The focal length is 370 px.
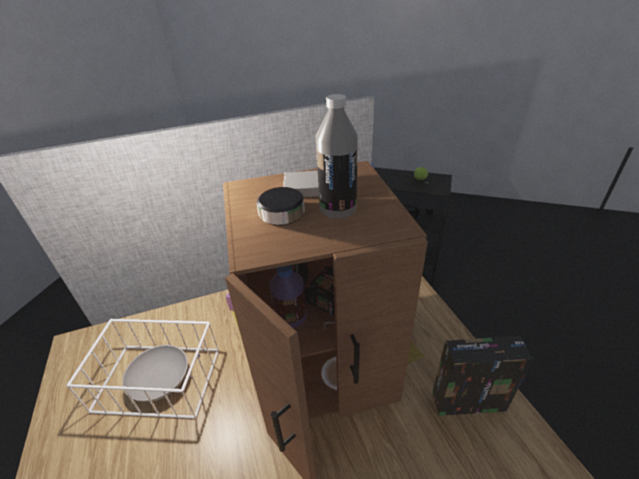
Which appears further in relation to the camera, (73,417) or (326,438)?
(73,417)

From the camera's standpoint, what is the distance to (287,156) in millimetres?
1323

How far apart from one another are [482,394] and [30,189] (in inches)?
52.84

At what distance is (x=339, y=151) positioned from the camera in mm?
596

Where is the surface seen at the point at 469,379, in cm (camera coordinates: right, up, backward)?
(31.8, -29.8, -79.3)

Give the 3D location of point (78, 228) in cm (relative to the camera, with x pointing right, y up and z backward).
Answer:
(-78.7, 3.5, -122.0)

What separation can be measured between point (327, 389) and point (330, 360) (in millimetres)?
76

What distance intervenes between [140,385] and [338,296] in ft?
2.18

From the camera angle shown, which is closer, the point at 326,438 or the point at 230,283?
the point at 230,283

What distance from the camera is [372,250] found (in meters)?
0.60

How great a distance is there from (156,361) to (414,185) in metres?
1.60

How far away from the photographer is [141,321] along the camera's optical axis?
997 millimetres

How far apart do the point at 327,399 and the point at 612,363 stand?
1.92m

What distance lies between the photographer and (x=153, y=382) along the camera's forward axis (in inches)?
38.75

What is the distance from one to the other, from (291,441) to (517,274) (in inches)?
92.51

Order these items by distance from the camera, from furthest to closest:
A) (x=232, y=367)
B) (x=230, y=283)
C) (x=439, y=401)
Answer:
1. (x=232, y=367)
2. (x=439, y=401)
3. (x=230, y=283)

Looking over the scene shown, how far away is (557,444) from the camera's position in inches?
32.37

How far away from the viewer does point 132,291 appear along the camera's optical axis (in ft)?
4.68

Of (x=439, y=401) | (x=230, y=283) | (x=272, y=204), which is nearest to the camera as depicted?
(x=230, y=283)

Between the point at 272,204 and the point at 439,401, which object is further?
the point at 439,401

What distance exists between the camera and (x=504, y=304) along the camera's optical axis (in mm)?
2369

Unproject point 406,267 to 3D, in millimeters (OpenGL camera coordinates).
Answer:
(149, -47, -636)

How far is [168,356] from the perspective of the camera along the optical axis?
1.03m
